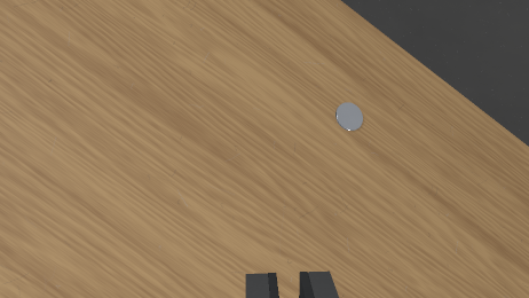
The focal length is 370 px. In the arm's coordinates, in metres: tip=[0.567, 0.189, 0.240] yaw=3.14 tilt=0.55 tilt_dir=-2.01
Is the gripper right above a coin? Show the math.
Coin: at (349, 116)
Spot straight below the gripper: (214, 261)
Offset right in the image ≈ 0.108 m
Offset up in the image ≈ 0.104 m
Image right, in the arm's axes = (cos(yaw), sin(yaw)) = (cos(3.14), sin(3.14)) = (-1.000, 0.002)
Image up, in the arm's axes = (-sin(yaw), cos(yaw)) = (-0.002, -1.000)
Move = offset right × image right + offset up × image up = 0.108 × (-1.000, 0.002) + 0.104 × (-0.002, -1.000) = (-0.108, -0.104) m
New position = tip + move = (0.567, 0.189) + (-0.108, -0.104) = (0.459, 0.085) m
Distance to move = √((-0.108)² + (-0.104)²) = 0.150 m
Lined up (within 0.02 m)? 0.150 ≥ 0.02, so no
